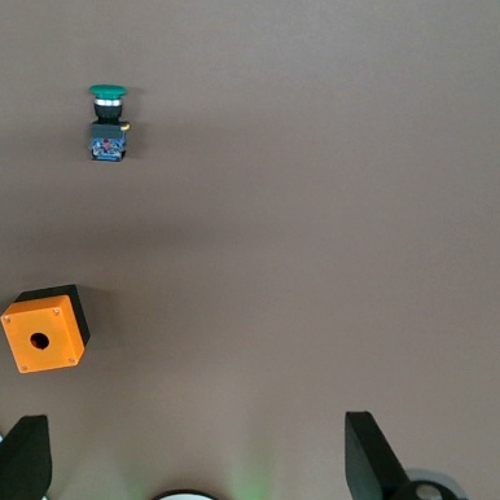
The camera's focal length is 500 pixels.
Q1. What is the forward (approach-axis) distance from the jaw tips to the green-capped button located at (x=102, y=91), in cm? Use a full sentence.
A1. The forward offset of the green-capped button located at (x=102, y=91) from the gripper's fingertips along the approach axis is 38.2 cm.

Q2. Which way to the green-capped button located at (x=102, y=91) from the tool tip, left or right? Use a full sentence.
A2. For alignment with the green-capped button located at (x=102, y=91), the direction of travel is left.

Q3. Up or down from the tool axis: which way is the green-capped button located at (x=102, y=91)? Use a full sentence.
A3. In the gripper's frame, the vertical direction toward the green-capped button located at (x=102, y=91) is up.

